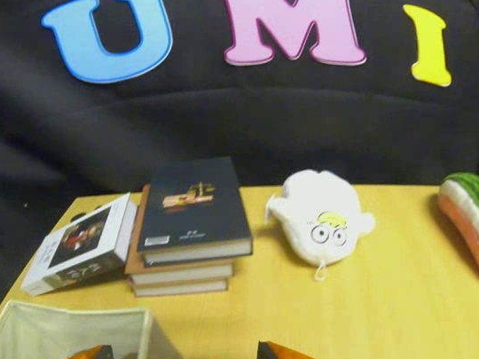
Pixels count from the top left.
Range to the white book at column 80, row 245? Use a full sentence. The scene depth at the white book at column 80, row 245 is 45.0 cm.
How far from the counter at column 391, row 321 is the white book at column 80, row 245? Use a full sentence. A string stretched from the white book at column 80, row 245 to the counter at column 391, row 321 would measure 54.3 cm.
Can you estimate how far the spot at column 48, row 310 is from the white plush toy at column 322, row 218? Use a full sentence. A string stretched from the white plush toy at column 322, row 218 to the spot at column 48, row 310 would measure 41.4 cm.
